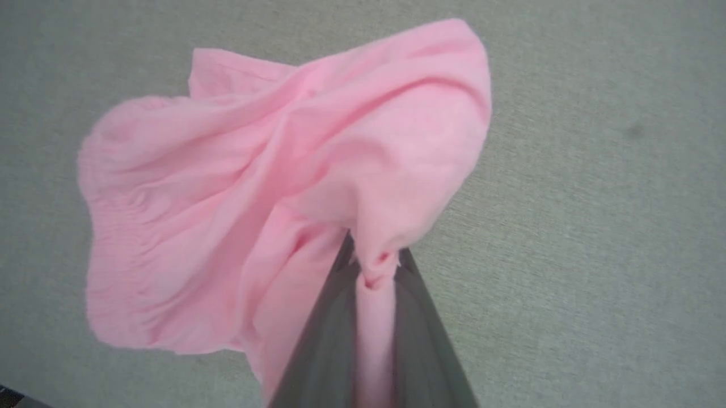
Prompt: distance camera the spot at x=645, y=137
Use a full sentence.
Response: The spot at x=645, y=137 appears at a camera distance of 17.8 cm.

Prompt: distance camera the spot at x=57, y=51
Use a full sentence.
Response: The spot at x=57, y=51 appears at a camera distance of 18.1 cm.

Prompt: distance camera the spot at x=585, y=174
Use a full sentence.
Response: The spot at x=585, y=174 appears at a camera distance of 17.1 cm.

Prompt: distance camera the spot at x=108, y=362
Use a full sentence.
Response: The spot at x=108, y=362 appears at a camera distance of 16.0 cm.

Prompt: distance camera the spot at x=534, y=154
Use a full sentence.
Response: The spot at x=534, y=154 appears at a camera distance of 17.2 cm.

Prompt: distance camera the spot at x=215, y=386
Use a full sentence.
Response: The spot at x=215, y=386 appears at a camera distance of 15.7 cm.

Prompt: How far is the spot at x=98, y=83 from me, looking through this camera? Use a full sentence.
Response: The camera's distance to the spot at x=98, y=83 comes out to 17.6 cm.

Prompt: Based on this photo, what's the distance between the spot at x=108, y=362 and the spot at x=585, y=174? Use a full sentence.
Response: The estimated distance from the spot at x=585, y=174 to the spot at x=108, y=362 is 31.4 cm.

